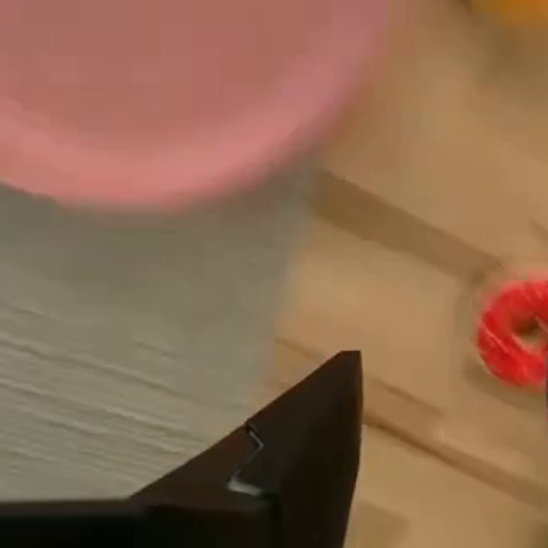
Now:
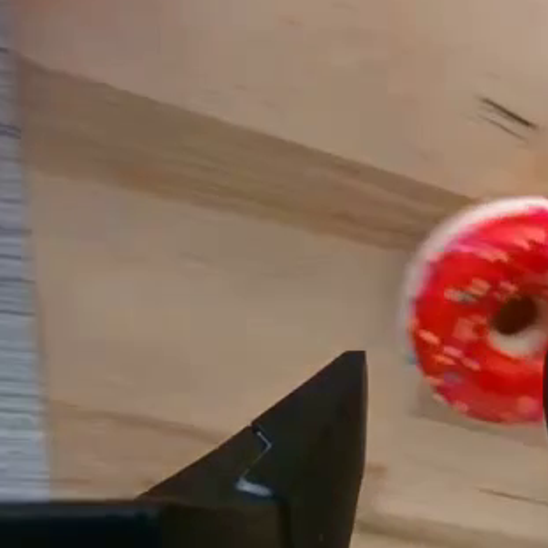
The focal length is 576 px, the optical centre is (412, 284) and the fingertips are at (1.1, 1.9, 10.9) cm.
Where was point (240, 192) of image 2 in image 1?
[403, 243]
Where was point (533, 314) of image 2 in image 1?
[536, 328]
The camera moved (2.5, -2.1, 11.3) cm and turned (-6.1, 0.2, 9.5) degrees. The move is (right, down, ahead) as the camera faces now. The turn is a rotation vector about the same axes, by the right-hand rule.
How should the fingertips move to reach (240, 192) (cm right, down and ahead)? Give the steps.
In image 1: (403, 243)
Lens distortion: small
Corrected for the turn = (403, 243) rotated by (6.1, -0.2, -9.5) degrees = (389, 183)
Parallax in x = 389 - 240 = 149 px
Pixels from centre = 389 - 412 = -23 px
Depth = (focal length × move right - pixels from centre × move ahead) / parallax = (576 × 2.5 - (-23) × 11.3) / 149 = (1440 - (-259.9)) / 149 = 1699.9 / 149 = 11.4 cm
Right of the camera = (x - centre x) × depth / focal length = (240 - 412) × 11.4 / 576 = -3.4 cm
Down from the camera = (y - centre y) × depth / focal length = (192 - 284) × 11.4 / 576 = -1.8 cm
From the fingertips = (right, down, depth) - fingertips = (-3.4, -1.8, 11.4) - (1.1, 1.9, 10.9) = (-4.5, -3.7, 0.5) cm
Between the fingers? no
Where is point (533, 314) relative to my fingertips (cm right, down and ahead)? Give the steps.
In image 1: (536, 328)
Lens distortion: small
Corrected for the turn = (536, 328) rotated by (6.1, -0.2, -9.5) degrees = (534, 246)
Parallax in y = 246 - 314 = -68 px
Pixels from centre = 246 - 284 = -38 px
Depth = (focal length × move down - pixels from centre × move ahead) / parallax = (576 × (-2.1) - (-38) × 11.3) / (-68) = (-1209.6 - (-429.4)) / (-68) = -780.2 / (-68) = 11.5 cm
Right of the camera = (x - centre x) × depth / focal length = (533 - 412) × 11.5 / 576 = 2.4 cm
Down from the camera = (y - centre y) × depth / focal length = (314 - 284) × 11.5 / 576 = 0.6 cm
From the fingertips = (right, down, depth) - fingertips = (2.4, 0.6, 11.5) - (1.1, 1.9, 10.9) = (1.3, -1.3, 0.6) cm
Between the fingers? maybe
